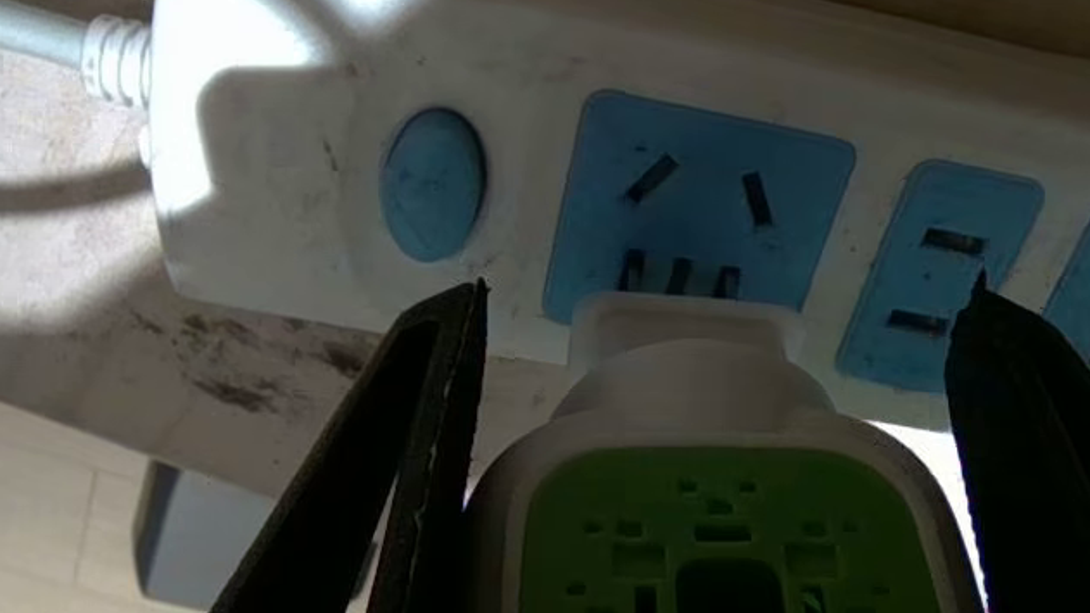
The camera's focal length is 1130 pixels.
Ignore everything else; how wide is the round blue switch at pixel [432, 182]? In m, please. 0.013
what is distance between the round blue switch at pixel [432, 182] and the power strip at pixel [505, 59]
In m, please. 0.019
